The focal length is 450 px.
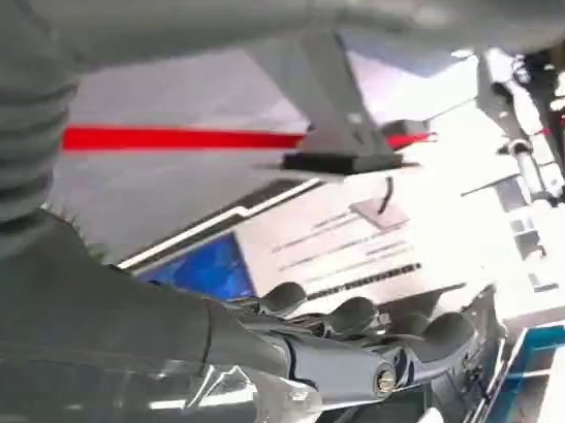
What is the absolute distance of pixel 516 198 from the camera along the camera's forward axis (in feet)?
17.189

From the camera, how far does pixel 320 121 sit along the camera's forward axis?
1.184 metres

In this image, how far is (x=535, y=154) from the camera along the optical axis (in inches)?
72.04

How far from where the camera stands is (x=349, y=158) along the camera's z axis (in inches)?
44.06

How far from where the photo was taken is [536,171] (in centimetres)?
181.0
